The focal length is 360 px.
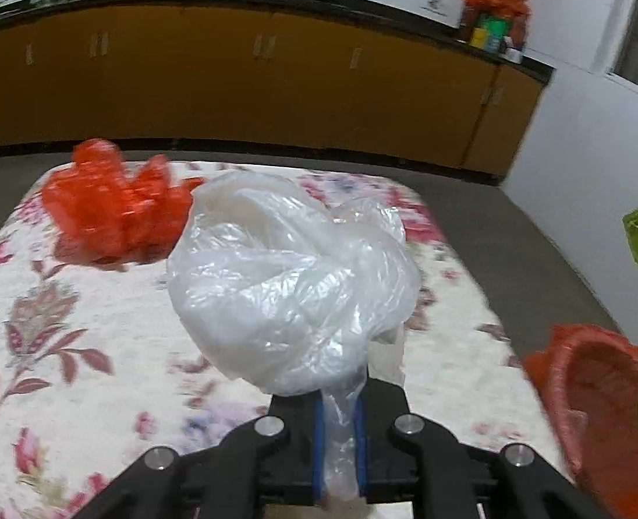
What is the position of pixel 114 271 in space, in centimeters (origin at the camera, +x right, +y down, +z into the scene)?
(-18.8, 1.0, 29.0)

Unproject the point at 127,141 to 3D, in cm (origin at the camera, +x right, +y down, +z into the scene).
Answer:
(-93.0, -57.2, 148.4)

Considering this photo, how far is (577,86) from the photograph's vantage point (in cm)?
136.5

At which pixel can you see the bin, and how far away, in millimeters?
[614, 414], 344 millimeters

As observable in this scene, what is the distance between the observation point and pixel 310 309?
0.093m

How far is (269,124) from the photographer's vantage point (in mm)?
1569

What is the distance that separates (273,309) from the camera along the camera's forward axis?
92 mm

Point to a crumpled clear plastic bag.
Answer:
[292,285]

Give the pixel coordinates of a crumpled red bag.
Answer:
[114,204]

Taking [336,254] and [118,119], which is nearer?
[336,254]

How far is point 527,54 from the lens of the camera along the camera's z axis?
1679 mm

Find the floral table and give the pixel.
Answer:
[19, 353]

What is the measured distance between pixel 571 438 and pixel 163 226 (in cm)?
41.1

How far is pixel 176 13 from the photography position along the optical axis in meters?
1.144

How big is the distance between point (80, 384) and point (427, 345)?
28.1cm

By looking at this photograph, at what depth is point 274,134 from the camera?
161.3 centimetres

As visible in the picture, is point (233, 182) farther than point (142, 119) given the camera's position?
No

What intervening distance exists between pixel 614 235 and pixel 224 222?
178.5 cm

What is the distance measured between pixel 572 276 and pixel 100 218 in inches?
72.27

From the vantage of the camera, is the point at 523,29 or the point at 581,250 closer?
the point at 581,250

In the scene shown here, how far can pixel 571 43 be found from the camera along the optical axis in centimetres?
133.2
